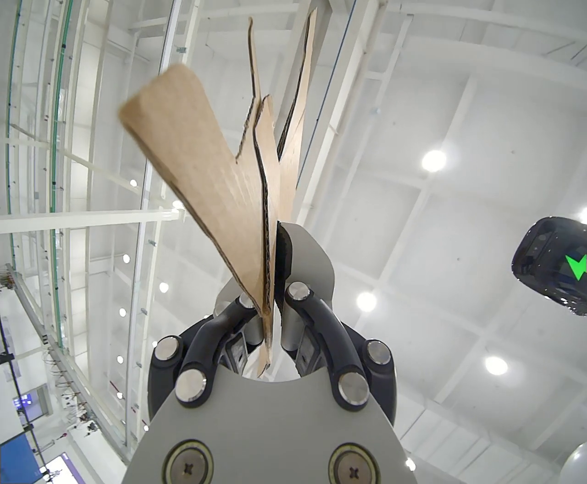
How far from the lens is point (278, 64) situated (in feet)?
10.84

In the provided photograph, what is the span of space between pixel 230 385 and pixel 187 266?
15.965 ft

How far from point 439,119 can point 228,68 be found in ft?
11.30

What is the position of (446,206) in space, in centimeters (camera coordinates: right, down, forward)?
(208.7, -35.6, 261.2)

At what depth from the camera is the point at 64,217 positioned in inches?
101.69

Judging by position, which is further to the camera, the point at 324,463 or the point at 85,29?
the point at 85,29

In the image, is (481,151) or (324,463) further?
(481,151)

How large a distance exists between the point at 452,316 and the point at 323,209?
2323mm

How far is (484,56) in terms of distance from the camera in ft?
6.61

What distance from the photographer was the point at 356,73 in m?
2.73

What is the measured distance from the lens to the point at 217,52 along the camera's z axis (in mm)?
3800

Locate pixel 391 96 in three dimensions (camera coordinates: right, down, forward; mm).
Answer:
(1436, -1763, 2666)

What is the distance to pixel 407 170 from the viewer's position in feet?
9.12

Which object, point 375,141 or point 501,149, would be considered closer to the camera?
point 501,149

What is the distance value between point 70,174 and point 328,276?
19.475 ft

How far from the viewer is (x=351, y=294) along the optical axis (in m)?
3.48

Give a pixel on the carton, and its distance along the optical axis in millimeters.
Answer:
[215,183], 57 millimeters

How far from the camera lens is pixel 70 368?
15.956 feet
